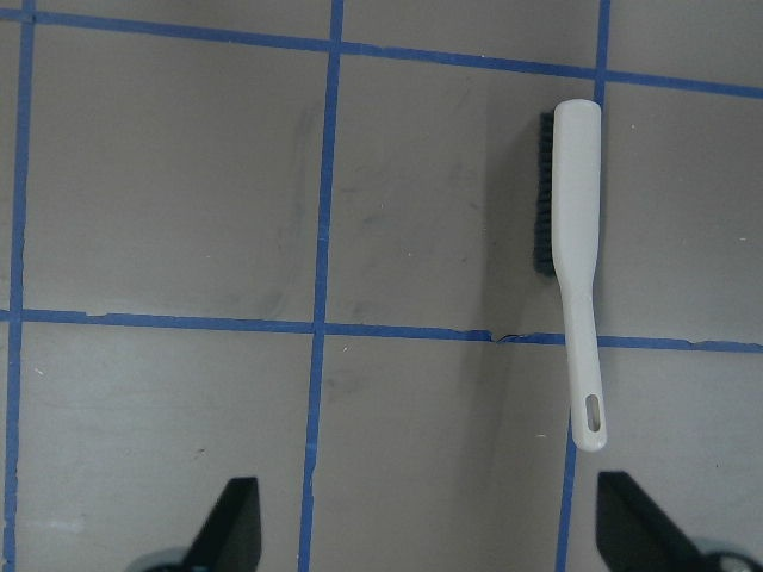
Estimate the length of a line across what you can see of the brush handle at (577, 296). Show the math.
True span: about 26.9 cm
Opposite edges: (574, 100), (581, 448)
Span in the image = sqrt((581 - 574)^2 + (448 - 100)^2) = 348 px
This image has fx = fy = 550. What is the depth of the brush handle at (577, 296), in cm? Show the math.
Depth = focal length * true span / span in the image = 550 * 26.9 / 348 = 42.5 cm
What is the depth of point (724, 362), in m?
0.522
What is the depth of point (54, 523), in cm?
45.9
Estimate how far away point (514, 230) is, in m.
0.489
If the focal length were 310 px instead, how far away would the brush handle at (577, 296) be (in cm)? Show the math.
Depth = focal length * true span / span in the image = 310 * 26.9 / 348 = 24.0 cm
